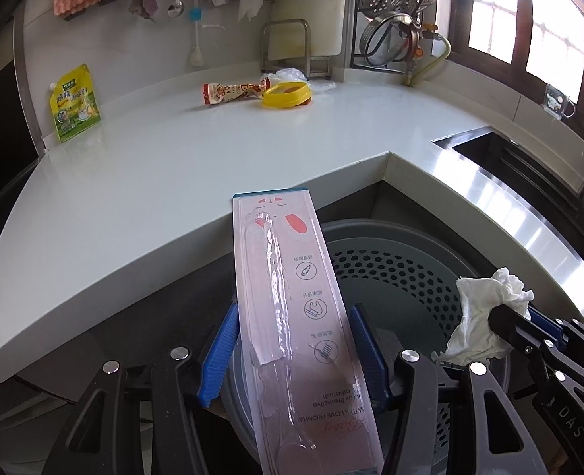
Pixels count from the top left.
Operator: Seen from the camera, which is farther off, the snack wrapper @ (231,91) or the spot at (389,260)?
Robot: Checking the snack wrapper @ (231,91) against the spot at (389,260), the farther from the camera turns out to be the snack wrapper @ (231,91).
Operator: How far back from the lens is the tissue @ (482,318)?
Robot: The tissue @ (482,318) is at a depth of 4.4 inches.
Operator: Give me the depth of the long pink toothbrush package @ (291,281).
Robot: The distance from the camera to the long pink toothbrush package @ (291,281) comes out to 4.9 inches.
